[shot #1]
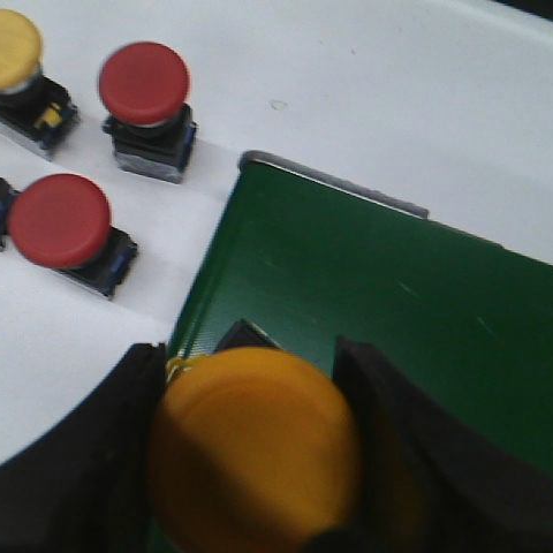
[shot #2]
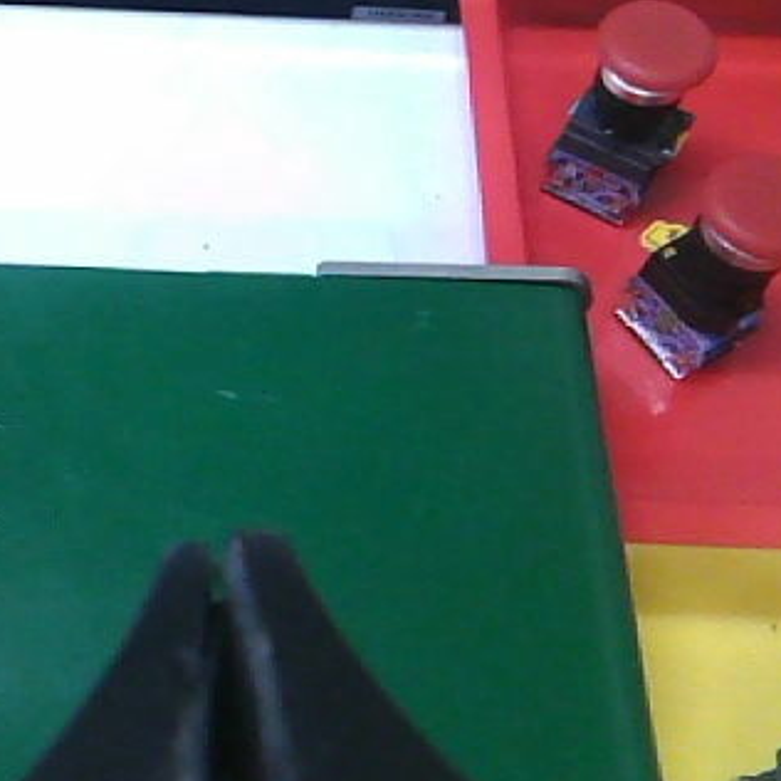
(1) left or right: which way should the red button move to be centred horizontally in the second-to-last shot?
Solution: Right.
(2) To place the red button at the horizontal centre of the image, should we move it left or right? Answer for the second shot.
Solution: Left.
